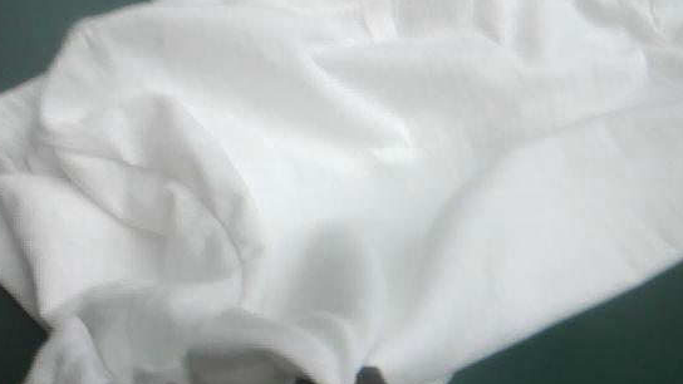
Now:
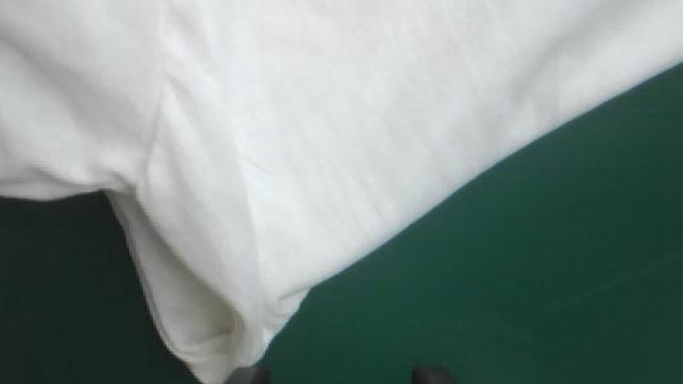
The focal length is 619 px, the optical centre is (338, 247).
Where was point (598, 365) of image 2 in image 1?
out of view
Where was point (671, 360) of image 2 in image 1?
out of view
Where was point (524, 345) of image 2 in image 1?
out of view
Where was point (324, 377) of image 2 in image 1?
out of view
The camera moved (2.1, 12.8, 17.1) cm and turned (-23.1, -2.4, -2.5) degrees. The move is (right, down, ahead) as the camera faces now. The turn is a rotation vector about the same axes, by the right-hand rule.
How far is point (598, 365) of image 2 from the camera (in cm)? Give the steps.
In image 1: out of view, so can't triangulate
Depth ≈ 25.1 cm
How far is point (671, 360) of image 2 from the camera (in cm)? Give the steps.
In image 1: out of view, so can't triangulate
Depth ≈ 26.5 cm
